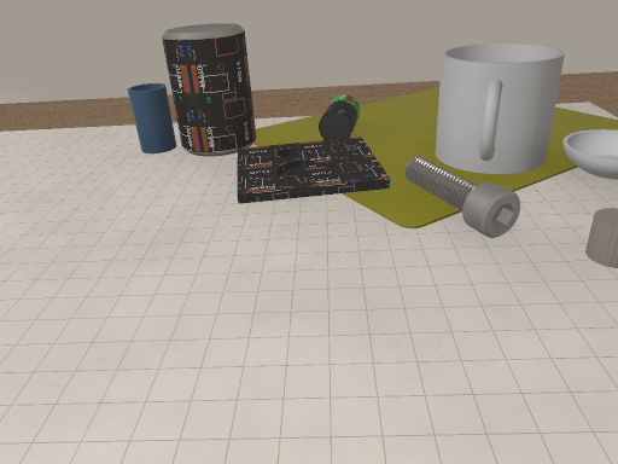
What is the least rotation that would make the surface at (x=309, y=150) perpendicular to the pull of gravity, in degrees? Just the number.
0
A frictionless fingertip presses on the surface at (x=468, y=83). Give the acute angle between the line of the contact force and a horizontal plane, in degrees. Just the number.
0
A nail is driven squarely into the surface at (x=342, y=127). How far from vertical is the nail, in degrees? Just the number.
90
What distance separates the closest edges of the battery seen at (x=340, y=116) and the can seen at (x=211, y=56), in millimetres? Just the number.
64
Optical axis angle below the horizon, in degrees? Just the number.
28
